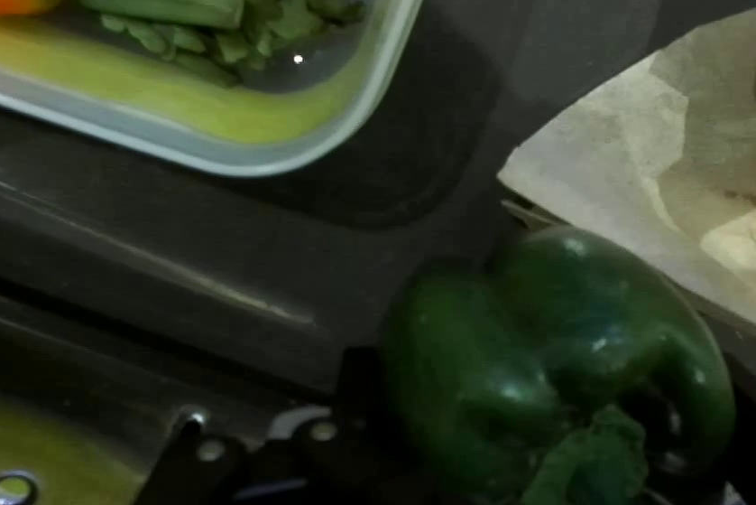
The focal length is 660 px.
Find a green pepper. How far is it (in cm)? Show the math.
Pixel: (552, 346)
Opposite edges: (405, 430), (710, 335)
Size in pixels = sqrt((710 - 405)^2 + (430 - 335)^2) = 319 px
Real size ≈ 6.3 cm
Distance from the camera = focal length * real size / size in pixels = 660 * 6.3 / 319 = 13.0 cm
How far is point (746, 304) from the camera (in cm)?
20.2
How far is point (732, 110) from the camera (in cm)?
19.8
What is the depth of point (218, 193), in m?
0.219
